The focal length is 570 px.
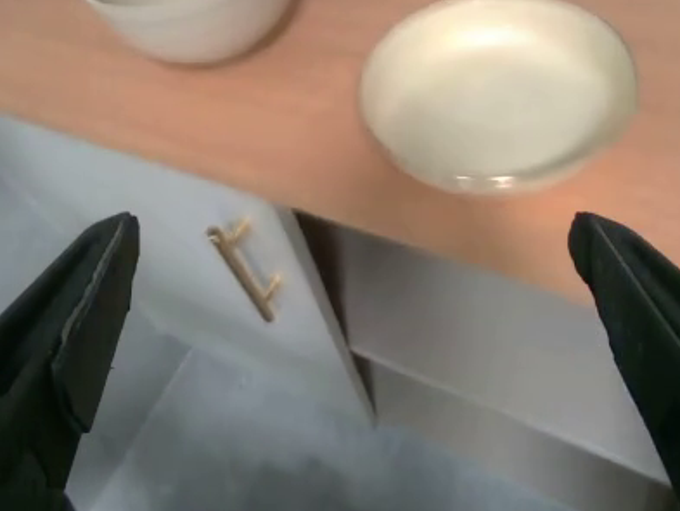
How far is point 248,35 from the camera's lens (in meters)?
0.349

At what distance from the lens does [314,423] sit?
1.024 metres

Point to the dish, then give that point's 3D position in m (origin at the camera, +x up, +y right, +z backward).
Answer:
(495, 87), at (0.094, 0.087, -0.320)

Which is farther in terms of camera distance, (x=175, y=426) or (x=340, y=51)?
(x=175, y=426)

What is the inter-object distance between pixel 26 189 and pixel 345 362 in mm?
427

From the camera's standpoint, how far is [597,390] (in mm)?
576

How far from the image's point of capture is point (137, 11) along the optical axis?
0.317 meters

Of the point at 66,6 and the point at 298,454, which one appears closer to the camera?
the point at 66,6

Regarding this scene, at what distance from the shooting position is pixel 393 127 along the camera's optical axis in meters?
0.313

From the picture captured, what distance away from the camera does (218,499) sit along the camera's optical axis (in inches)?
38.93

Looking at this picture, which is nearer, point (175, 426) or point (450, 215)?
point (450, 215)

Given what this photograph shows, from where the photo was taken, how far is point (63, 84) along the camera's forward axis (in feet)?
1.235

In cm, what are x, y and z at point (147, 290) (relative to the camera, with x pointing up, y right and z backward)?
(-4.9, -27.6, -80.4)

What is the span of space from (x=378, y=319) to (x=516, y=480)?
34.7 cm

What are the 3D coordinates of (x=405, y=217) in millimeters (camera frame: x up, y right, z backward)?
(19, 32, -282)

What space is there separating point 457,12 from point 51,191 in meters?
0.477

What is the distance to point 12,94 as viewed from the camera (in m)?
0.377

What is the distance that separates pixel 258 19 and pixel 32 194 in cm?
45.2
